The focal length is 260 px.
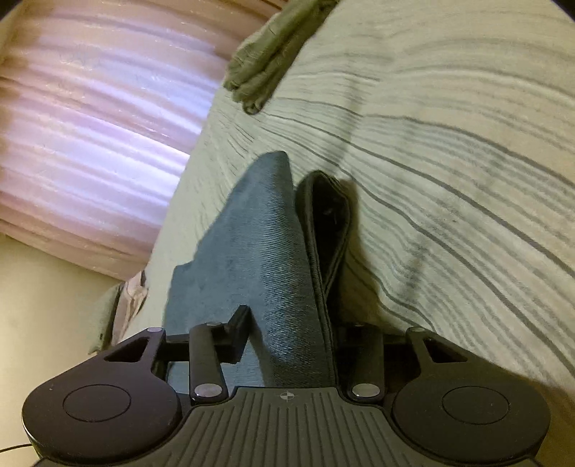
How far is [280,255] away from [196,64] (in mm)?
2025

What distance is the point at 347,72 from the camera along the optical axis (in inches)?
7.79

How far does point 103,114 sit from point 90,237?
40.56 inches

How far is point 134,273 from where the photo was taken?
2102 mm

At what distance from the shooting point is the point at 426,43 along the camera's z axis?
11.5cm

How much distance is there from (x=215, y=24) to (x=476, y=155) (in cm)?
213.1

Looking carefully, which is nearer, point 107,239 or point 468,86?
point 468,86

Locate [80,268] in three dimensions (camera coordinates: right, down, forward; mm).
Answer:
(-1839, 142, 1953)

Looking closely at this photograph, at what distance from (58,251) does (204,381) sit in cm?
266.1

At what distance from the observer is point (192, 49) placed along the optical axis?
56.64 inches

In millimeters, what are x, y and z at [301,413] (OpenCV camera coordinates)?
(4, 35, 52)

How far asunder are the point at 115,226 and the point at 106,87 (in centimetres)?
111.0

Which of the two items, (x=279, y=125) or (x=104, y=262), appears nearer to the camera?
(x=279, y=125)

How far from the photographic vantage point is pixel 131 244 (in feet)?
6.633

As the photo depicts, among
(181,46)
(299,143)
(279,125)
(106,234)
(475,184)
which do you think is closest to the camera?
(475,184)

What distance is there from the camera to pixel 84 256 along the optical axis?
1.944 metres

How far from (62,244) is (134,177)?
958mm

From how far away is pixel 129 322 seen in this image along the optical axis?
1223 mm

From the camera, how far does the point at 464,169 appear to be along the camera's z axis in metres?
0.086

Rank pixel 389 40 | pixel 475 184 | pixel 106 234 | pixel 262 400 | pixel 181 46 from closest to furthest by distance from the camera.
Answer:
pixel 262 400 < pixel 475 184 < pixel 389 40 < pixel 181 46 < pixel 106 234

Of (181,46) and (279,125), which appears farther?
(181,46)

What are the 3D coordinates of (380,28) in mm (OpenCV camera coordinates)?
(85, -198, 168)

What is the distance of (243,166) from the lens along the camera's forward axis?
1.376ft
